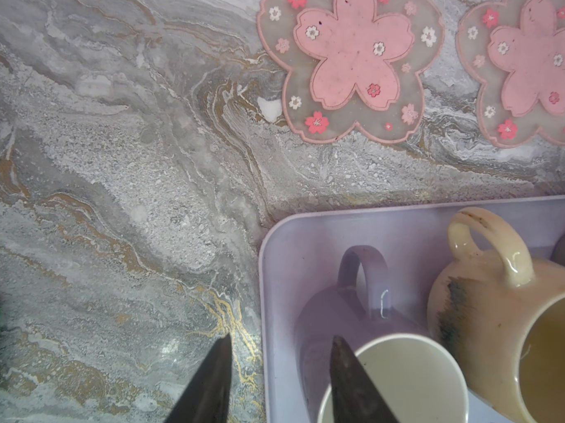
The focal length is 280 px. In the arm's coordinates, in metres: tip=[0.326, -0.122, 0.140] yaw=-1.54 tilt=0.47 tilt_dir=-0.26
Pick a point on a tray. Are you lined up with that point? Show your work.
Tray: at (275, 276)
Where the gripper would land: (255, 257)
Offset right in the image ≈ 0.016 m
Offset up in the image ≈ -0.014 m
Image right, in the arm's axes = (cos(yaw), sin(yaw)) = (cos(-1.54), sin(-1.54)) = (0.031, -1.000)
Image up, in the arm's axes = (-sin(yaw), cos(yaw)) = (1.000, 0.031)
Move = offset right × image right + offset up × image up = 0.016 × (0.031, -1.000) + (-0.014) × (1.000, 0.031) = (-0.014, -0.016) m
Goal = tip + move = (0.326, -0.122) + (-0.014, -0.016) = (0.312, -0.138) m
Distance to move = √((-0.014)² + (-0.016)²) = 0.021 m
Lined up (within 0.02 m)? 0.021 ≥ 0.02, so no
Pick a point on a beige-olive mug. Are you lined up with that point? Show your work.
Beige-olive mug: at (538, 348)
Where the gripper would land: (255, 257)
Offset right in the image ≈ 0.202 m
Offset up in the image ≈ -0.058 m
Image right, in the arm's axes = (cos(yaw), sin(yaw)) = (cos(-1.54), sin(-1.54)) = (0.031, -1.000)
Image up, in the arm's axes = (-sin(yaw), cos(yaw)) = (1.000, 0.031)
Move = offset right × image right + offset up × image up = 0.202 × (0.031, -1.000) + (-0.058) × (1.000, 0.031) = (-0.052, -0.204) m
Goal = tip + move = (0.326, -0.122) + (-0.052, -0.204) = (0.274, -0.326) m
Distance to move = √((-0.052)² + (-0.204)²) = 0.211 m
Lined up (within 0.02 m)? 0.211 ≥ 0.02, so no
